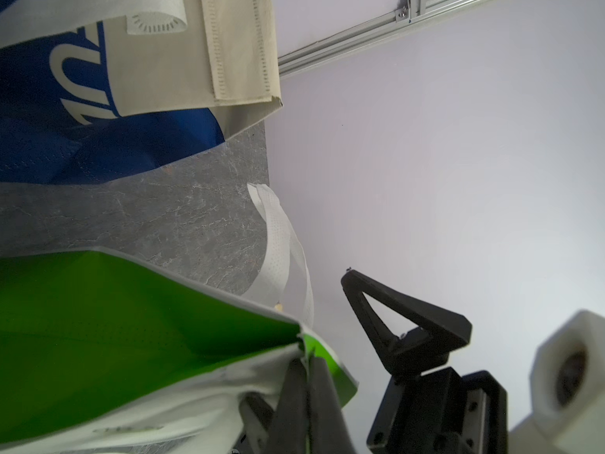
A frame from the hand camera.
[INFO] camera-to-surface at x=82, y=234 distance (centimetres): 27.0
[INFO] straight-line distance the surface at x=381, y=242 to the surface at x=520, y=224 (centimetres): 27.7
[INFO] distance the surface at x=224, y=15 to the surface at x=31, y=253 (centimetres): 25.4
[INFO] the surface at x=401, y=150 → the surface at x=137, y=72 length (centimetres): 58.6
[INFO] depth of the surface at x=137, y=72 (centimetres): 13.6
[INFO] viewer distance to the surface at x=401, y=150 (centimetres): 62.0
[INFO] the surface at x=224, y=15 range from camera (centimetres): 13.6
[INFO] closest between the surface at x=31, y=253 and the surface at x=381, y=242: surface at x=31, y=253
